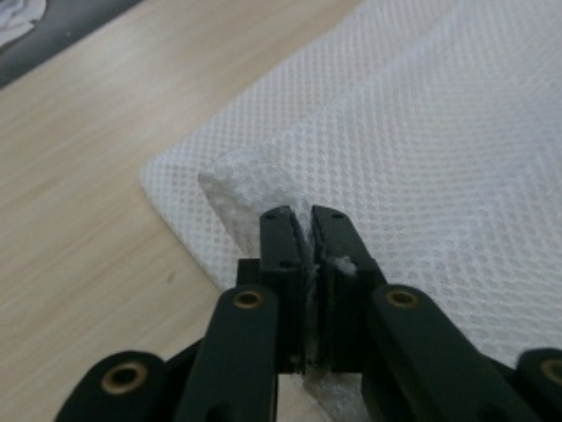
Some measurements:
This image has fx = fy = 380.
- The spot at [343, 334] or the spot at [540, 238], which one's closer?
= spot at [343, 334]
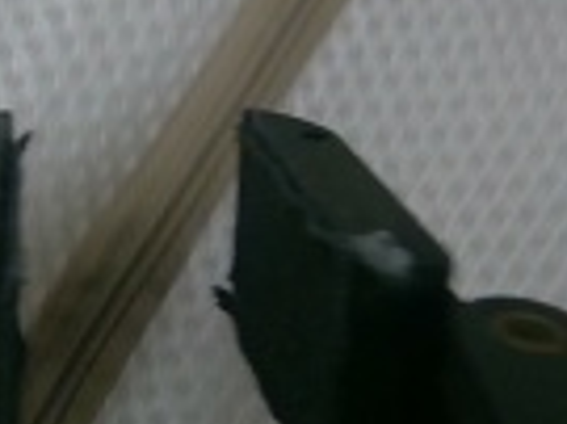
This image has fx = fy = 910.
- The spot at [560, 421] or the spot at [438, 31], which one's closer?
= spot at [560, 421]
